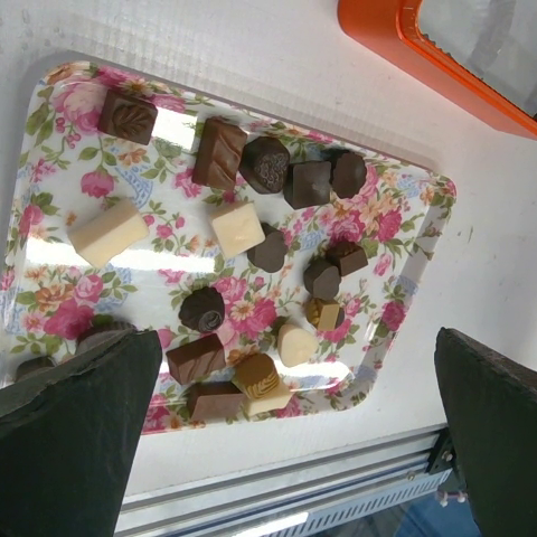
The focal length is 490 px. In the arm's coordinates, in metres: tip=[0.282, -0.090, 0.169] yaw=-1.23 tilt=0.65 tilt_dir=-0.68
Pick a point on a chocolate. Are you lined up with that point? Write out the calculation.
Chocolate: at (265, 157)
Spot straight below the gripper: (142, 182)
Gap right in the picture ≈ 0.067 m
Gap up in the picture ≈ 0.006 m
Picture right, in the arm's axes = (cos(yaw), sin(yaw)) = (cos(-1.23), sin(-1.23)) = (0.334, -0.942)
Picture up, in the arm's axes = (-sin(yaw), cos(yaw)) = (0.942, 0.334)
Move = gap right × picture right + gap up × picture up = 0.067 × (0.334, -0.942) + 0.006 × (0.942, 0.334) = (0.028, -0.061) m
New position = tip + move = (0.282, -0.090) + (0.028, -0.061) = (0.310, -0.151) m
Length of the move = √(0.028² + (-0.061)²) = 0.067 m
Lined up (within 0.02 m)? 0.067 ≥ 0.02, so no
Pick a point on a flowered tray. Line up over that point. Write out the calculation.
Flowered tray: at (84, 168)
Spot straight below the gripper: (142, 182)
Gap right in the picture ≈ -0.026 m
Gap up in the picture ≈ 0.013 m
Picture right, in the arm's axes = (cos(yaw), sin(yaw)) = (cos(-1.23), sin(-1.23)) = (0.334, -0.942)
Picture up, in the arm's axes = (-sin(yaw), cos(yaw)) = (0.942, 0.334)
Move = gap right × picture right + gap up × picture up = -0.026 × (0.334, -0.942) + 0.013 × (0.942, 0.334) = (0.004, 0.029) m
New position = tip + move = (0.282, -0.090) + (0.004, 0.029) = (0.286, -0.061) m
Length of the move = √(0.004² + 0.029²) = 0.029 m
Already lined up (within 0.02 m)? 0.029 ≥ 0.02, so no
